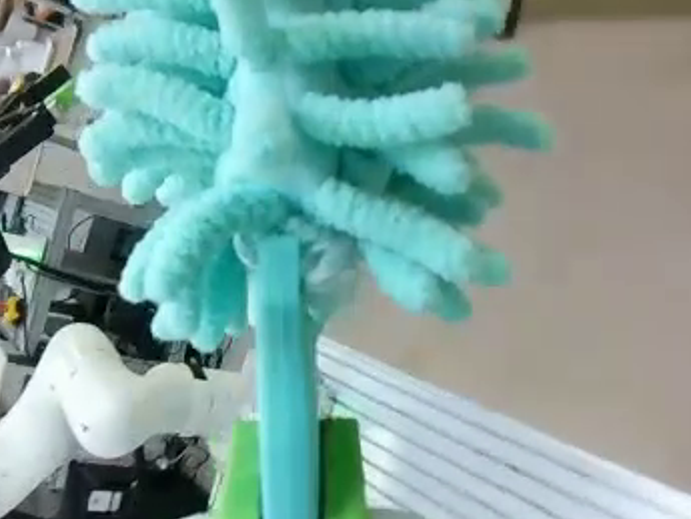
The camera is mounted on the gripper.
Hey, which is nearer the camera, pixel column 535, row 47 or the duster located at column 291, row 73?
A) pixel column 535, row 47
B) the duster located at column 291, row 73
B

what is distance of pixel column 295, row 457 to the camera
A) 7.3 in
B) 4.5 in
B

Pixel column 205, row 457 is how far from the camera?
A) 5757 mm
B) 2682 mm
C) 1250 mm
B

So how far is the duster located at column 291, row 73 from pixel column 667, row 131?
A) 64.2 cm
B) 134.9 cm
A

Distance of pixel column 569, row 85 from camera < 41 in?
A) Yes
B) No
A

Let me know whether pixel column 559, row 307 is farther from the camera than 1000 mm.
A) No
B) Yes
A

